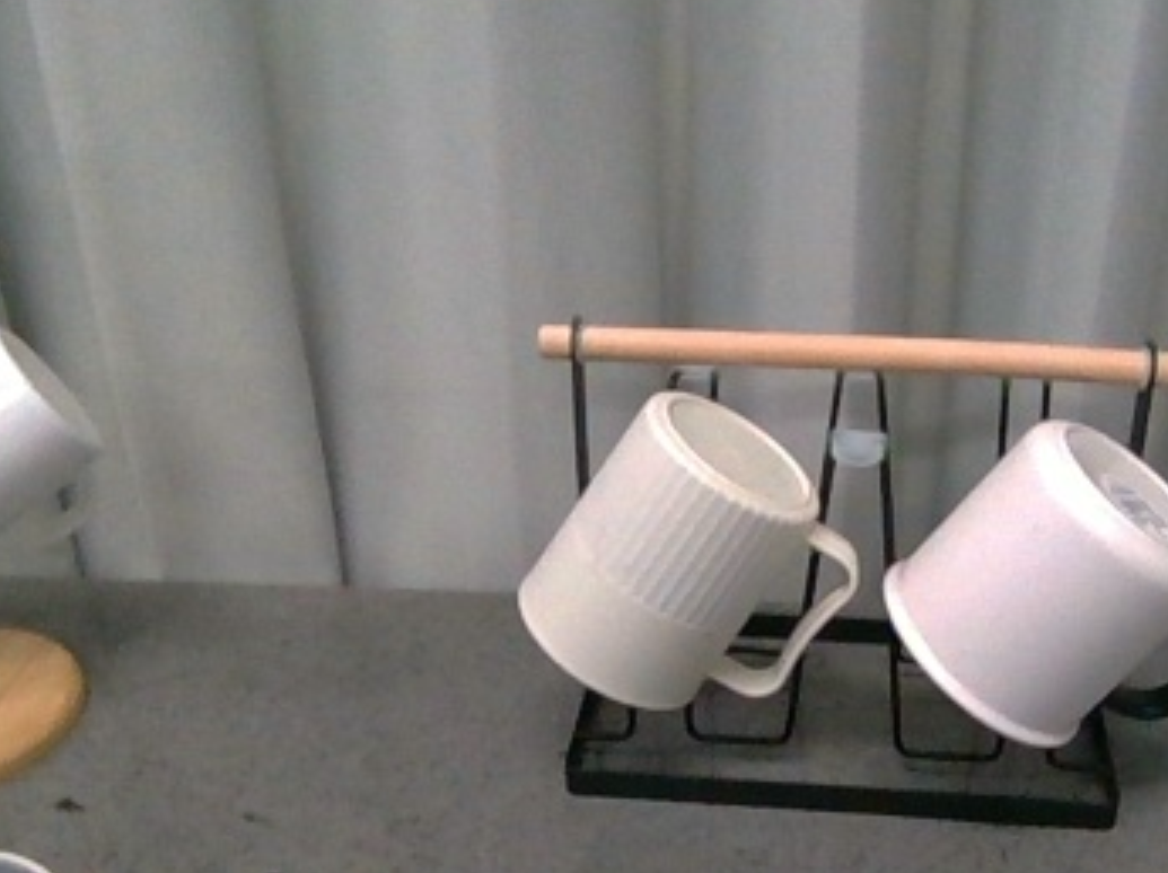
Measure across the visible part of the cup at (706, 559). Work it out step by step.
True size: about 11.3 cm
Opposite edges: (609, 698), (782, 451)
Apparent size = sqrt((782 - 609)^2 + (698 - 451)^2) = 302 px
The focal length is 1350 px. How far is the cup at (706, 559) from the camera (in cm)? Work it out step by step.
Distance = focal length * true size / apparent size = 1350 * 11.3 / 302 = 50.5 cm
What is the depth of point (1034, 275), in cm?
62.5
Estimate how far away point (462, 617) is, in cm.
67.5
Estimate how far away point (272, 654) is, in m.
0.65
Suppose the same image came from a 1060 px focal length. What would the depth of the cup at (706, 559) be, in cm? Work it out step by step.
Distance = focal length * true size / apparent size = 1060 * 11.3 / 302 = 39.7 cm
